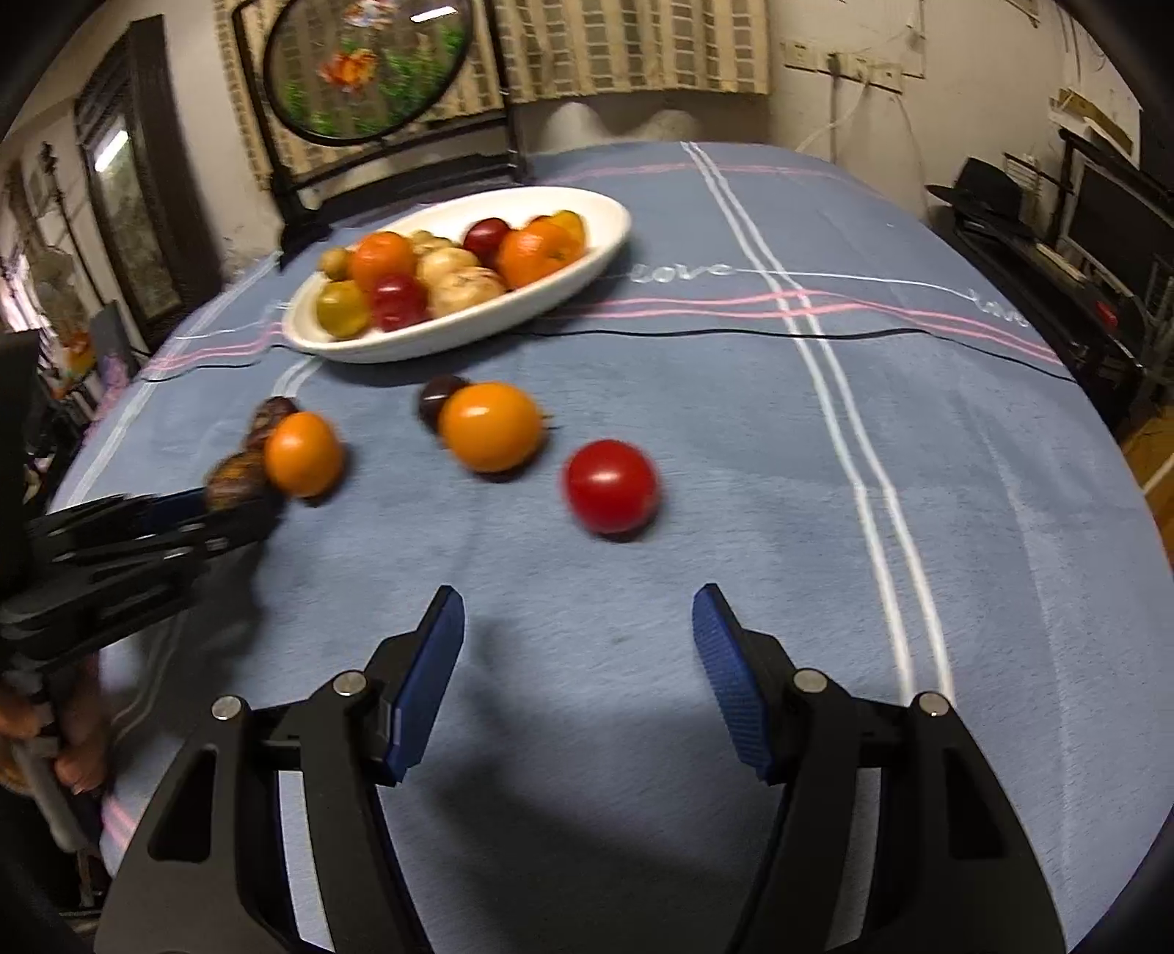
Prompt: Which sits closer to the frame's left border: the glossy red tomato seen at column 609, row 481 or the smooth round orange seen at column 303, row 452?
[A] the glossy red tomato
[B] the smooth round orange
Response: [B]

Prompt: To carry the glossy red tomato seen at column 609, row 481 over to the smooth round orange seen at column 303, row 452, should the arm head toward the right side of the frame?
[A] yes
[B] no
Response: [B]

